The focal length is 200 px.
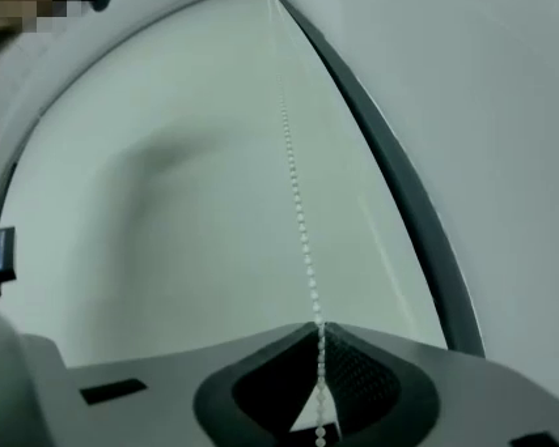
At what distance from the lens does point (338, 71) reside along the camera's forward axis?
0.308 metres

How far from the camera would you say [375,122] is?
253 mm

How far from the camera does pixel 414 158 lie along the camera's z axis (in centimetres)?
21.5

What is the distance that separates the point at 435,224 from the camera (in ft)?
0.623

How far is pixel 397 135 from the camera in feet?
0.776
